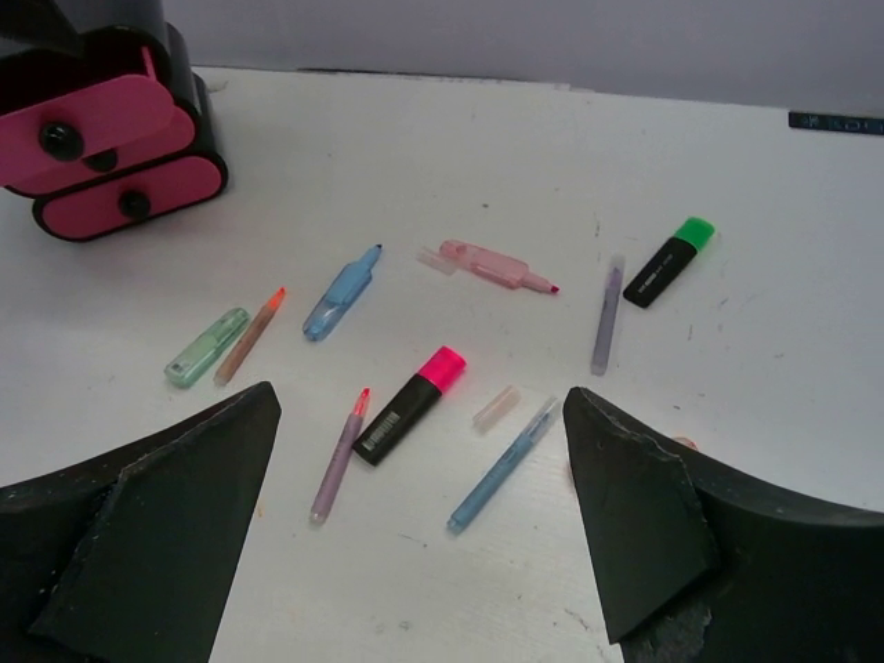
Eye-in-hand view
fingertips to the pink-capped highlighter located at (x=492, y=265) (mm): 339
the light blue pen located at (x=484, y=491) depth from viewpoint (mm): 362
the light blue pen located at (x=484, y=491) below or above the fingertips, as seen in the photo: below
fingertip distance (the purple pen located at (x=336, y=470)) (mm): 256
